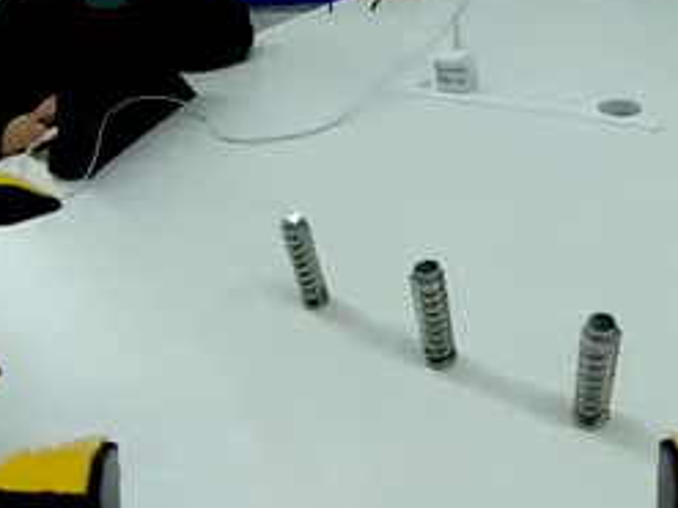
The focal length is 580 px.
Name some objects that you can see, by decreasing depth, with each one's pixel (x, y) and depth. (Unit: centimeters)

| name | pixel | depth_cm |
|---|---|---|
| white power adapter | [457, 67] | 56.3 |
| silver metal spring | [300, 248] | 30.9 |
| silver metal spring | [426, 278] | 24.6 |
| silver metal spring | [599, 339] | 19.9 |

